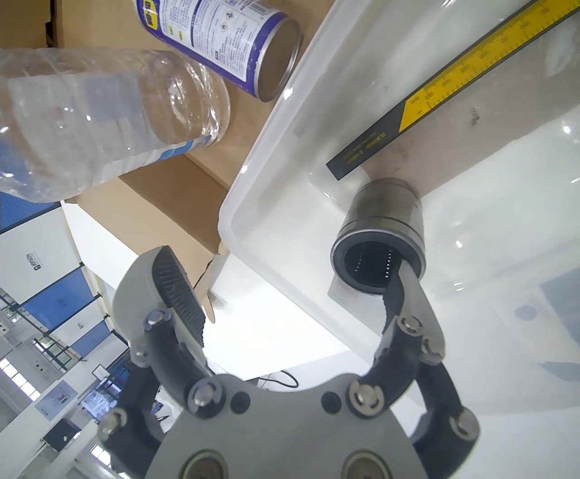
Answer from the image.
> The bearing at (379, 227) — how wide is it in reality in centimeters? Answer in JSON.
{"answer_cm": 4.8}
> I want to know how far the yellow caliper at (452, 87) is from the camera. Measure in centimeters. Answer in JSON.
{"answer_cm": 10.9}
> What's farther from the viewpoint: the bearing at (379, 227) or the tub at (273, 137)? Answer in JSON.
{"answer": "bearing"}
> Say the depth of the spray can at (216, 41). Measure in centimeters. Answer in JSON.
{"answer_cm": 10.8}
